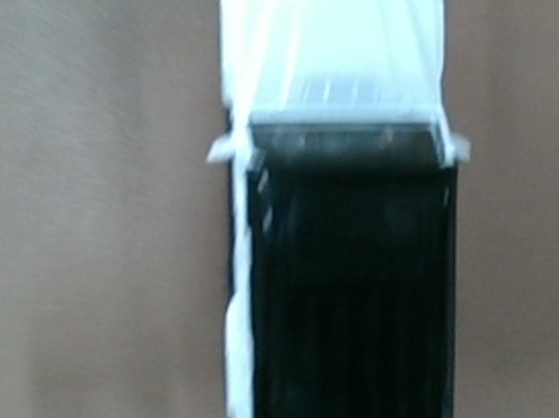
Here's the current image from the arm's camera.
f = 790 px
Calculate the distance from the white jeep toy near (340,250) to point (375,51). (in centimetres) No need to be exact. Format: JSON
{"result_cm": 4}

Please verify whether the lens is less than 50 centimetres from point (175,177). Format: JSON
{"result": true}

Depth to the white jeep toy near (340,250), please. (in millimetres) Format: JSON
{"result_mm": 144}

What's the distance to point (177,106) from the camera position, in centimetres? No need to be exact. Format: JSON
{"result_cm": 20}

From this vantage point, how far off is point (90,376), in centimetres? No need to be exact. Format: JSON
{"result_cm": 20}

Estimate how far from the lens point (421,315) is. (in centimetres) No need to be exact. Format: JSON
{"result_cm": 15}

